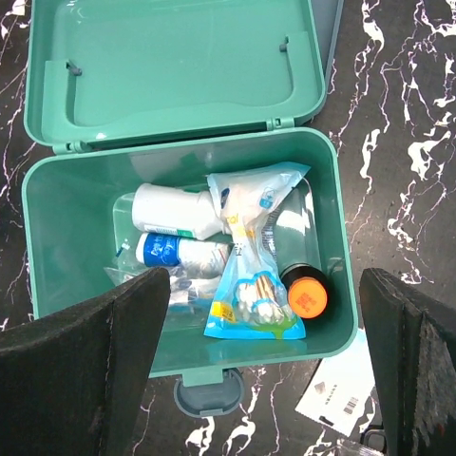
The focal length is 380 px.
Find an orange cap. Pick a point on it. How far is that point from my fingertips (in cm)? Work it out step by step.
Where the fingertips would meet: at (264, 273), depth: about 14.9 cm
Orange cap: at (308, 296), depth: about 27.5 cm
Ahead = object depth - fingertip depth = 27.5 - 14.9 = 12.6 cm
Right of the fingertips: about 2.5 cm
Down from the fingertips: about 3.1 cm
Total distance = sqrt(ahead^2 + right^2 + down^2) = sqrt(12.6^2 + 2.5^2 + 3.1^2) = 13.2 cm
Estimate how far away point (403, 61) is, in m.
0.387
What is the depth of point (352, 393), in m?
0.370
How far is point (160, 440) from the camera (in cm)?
36.7
